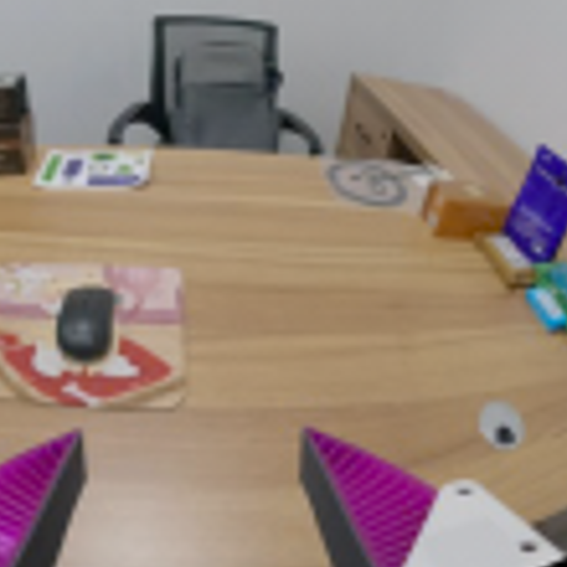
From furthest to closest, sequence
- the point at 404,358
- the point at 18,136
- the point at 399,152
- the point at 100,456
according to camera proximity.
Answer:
the point at 399,152 > the point at 18,136 > the point at 404,358 > the point at 100,456

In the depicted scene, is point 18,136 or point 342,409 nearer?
point 342,409

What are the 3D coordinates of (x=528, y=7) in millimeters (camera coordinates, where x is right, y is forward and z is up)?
(859, 1083, 858)

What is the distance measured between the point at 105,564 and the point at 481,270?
2.182ft

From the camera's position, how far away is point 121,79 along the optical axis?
168.1cm

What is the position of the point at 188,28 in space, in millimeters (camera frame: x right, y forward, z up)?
(-285, 1307, 850)

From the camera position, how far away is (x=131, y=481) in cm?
35.2

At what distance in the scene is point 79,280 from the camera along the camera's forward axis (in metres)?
0.517

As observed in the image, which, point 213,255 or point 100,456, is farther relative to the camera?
point 213,255

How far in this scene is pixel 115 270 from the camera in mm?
542

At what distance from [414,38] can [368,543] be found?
2088 millimetres

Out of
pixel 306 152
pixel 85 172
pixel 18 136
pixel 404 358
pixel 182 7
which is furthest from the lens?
pixel 306 152

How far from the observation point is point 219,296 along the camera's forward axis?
547 mm

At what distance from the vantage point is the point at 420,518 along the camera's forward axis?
10.0 cm

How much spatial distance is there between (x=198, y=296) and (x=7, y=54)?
5.623ft

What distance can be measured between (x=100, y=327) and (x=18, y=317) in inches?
4.48

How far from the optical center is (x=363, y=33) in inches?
67.30

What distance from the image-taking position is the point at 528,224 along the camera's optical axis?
73.7 centimetres

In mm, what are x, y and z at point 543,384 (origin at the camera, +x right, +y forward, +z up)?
(366, 531, -137)

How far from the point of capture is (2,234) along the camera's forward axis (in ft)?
1.814

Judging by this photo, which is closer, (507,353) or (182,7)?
(507,353)

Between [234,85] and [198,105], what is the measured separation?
136 mm

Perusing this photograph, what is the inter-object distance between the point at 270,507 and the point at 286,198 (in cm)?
51.0
